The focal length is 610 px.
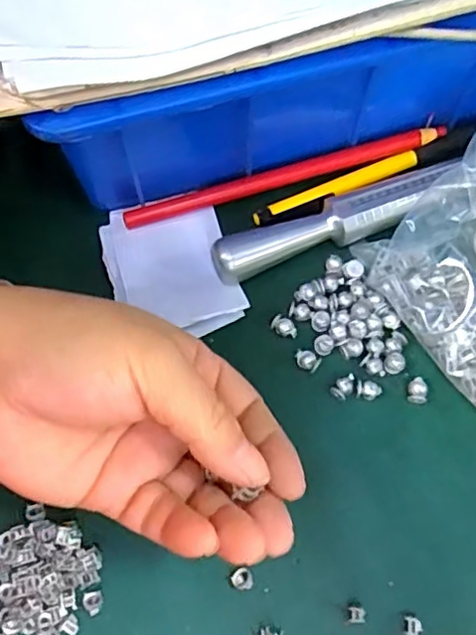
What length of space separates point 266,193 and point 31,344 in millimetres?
158

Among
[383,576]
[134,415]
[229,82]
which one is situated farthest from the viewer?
[383,576]

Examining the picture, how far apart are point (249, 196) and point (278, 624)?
0.193 meters

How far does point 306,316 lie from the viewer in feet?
0.941

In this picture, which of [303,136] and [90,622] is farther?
[303,136]

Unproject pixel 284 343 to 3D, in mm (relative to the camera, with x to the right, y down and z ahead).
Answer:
(22, 12, 286)

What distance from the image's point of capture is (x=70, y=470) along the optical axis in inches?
8.20

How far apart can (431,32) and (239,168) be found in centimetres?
10.7

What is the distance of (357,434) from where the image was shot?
0.273m

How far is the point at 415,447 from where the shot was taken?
27.2cm

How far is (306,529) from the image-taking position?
0.852ft

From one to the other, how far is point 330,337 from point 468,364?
0.062m

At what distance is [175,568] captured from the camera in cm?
25.3

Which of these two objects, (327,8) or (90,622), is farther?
(90,622)

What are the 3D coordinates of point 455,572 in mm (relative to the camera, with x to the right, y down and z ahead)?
(90, 106, 256)

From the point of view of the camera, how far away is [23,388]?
189 millimetres

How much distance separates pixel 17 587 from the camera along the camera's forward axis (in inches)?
9.64

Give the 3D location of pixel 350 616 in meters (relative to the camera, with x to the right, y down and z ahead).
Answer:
(0.044, 0.118, 0.244)

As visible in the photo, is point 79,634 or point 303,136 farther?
point 303,136

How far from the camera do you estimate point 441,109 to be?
0.304 m

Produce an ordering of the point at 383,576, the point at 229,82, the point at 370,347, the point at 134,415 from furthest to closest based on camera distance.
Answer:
the point at 370,347 → the point at 383,576 → the point at 229,82 → the point at 134,415

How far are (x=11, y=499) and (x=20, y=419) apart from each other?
0.081 metres

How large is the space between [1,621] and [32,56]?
8.39 inches
